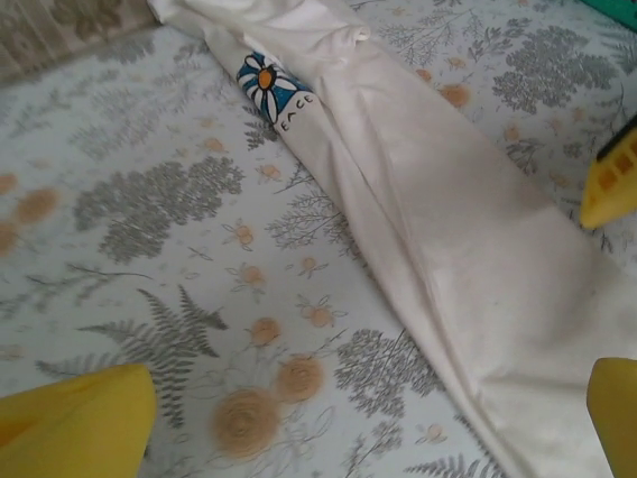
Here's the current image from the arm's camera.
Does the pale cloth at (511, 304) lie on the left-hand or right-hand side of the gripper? right
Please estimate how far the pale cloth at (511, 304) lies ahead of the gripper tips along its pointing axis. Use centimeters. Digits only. 18.6
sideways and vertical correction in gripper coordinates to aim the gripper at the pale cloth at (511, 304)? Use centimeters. right 10.5, down 11.8
